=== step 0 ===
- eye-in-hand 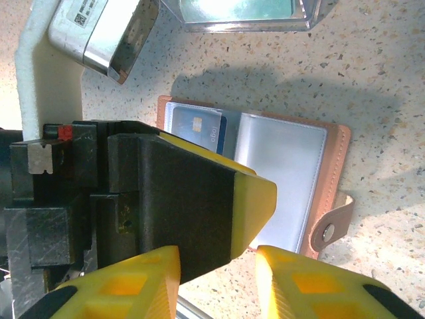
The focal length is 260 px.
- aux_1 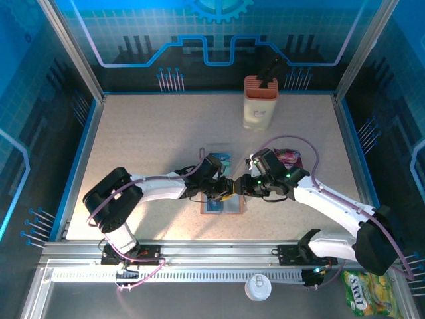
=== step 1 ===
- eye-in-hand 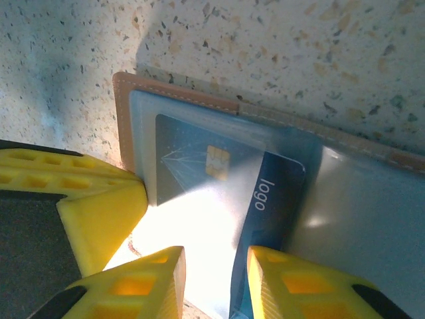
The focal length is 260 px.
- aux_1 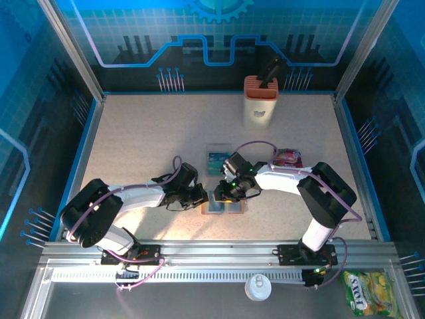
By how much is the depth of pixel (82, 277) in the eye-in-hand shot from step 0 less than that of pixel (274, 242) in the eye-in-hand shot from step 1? 0.9 inches
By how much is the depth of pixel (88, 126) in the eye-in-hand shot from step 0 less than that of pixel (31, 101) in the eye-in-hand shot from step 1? 3.2 inches
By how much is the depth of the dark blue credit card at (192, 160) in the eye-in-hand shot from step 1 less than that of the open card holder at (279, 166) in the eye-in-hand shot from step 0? 3.2 inches
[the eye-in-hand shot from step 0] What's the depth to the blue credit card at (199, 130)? 8.1 inches
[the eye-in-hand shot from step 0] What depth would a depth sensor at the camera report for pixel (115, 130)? 4.1 inches
